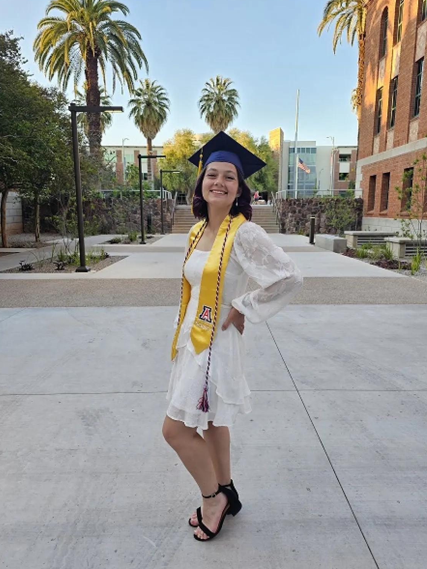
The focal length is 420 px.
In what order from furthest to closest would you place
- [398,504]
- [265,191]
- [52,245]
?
[265,191] > [52,245] > [398,504]

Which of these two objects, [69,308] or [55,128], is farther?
[55,128]

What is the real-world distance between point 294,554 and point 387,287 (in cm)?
703

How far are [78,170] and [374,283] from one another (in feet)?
23.7

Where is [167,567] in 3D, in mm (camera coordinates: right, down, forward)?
(-201, 1234, 1850)

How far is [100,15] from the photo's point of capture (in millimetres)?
21823

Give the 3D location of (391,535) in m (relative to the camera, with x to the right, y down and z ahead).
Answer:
(0.85, 1.20, 2.03)

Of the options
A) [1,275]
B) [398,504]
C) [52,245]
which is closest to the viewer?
[398,504]

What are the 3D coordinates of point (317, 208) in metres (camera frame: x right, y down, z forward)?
(6.07, -4.43, 24.74)

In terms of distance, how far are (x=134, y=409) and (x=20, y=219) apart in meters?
24.3

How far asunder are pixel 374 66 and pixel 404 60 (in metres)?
3.56

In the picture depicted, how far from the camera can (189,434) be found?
76.1 inches

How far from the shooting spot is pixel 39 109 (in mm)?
13511

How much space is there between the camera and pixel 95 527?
2077 millimetres

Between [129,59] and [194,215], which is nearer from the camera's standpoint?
[194,215]

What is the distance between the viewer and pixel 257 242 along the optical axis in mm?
1888

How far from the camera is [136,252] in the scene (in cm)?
1494

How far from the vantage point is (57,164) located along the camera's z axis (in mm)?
13963

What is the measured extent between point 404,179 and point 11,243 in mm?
15485

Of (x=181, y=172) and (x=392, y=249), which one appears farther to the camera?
(x=181, y=172)

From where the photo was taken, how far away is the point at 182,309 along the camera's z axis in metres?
2.11

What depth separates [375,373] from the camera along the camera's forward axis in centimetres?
400

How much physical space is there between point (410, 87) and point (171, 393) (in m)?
19.3
